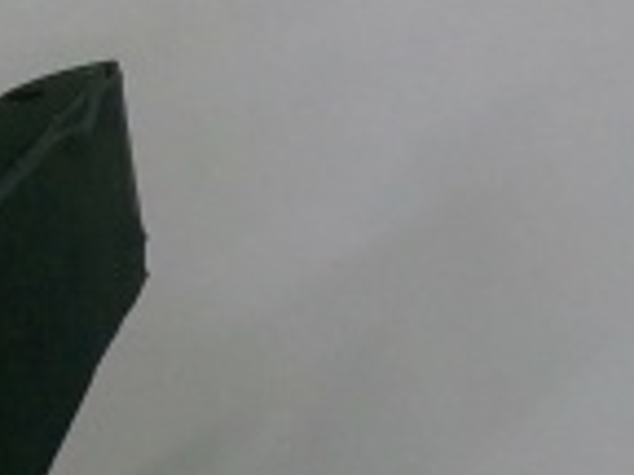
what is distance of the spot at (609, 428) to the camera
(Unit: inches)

6.4

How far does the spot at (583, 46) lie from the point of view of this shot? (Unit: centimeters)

20.2

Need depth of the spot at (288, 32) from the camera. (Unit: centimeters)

19.2

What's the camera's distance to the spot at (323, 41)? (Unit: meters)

0.192

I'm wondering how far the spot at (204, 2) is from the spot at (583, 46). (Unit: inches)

3.2

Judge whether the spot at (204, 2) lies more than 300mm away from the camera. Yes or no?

No

